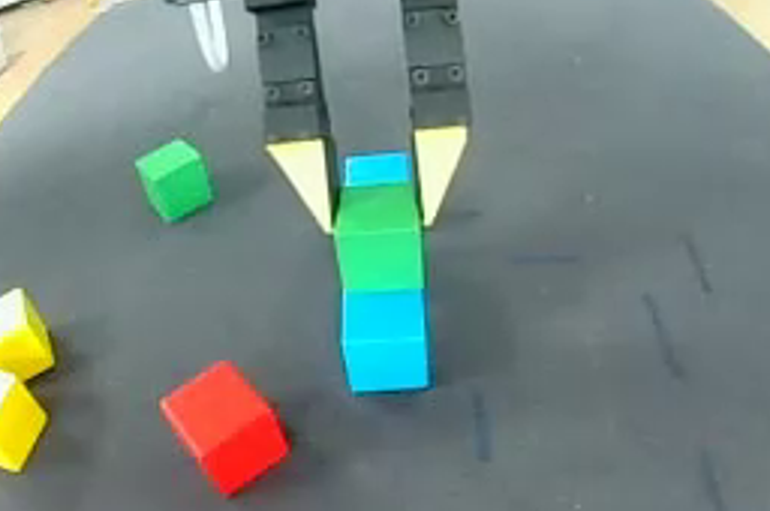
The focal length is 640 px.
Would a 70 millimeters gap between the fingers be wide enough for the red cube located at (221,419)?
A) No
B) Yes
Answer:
B
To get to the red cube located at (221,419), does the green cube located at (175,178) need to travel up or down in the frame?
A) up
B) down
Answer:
B
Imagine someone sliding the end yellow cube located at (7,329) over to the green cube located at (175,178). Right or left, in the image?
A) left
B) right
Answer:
B
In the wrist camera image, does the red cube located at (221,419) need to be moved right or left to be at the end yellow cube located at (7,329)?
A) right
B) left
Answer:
B
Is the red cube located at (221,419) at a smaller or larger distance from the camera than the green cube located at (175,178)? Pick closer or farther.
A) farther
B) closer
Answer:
B
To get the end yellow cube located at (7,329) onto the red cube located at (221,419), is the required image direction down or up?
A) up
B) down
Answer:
B
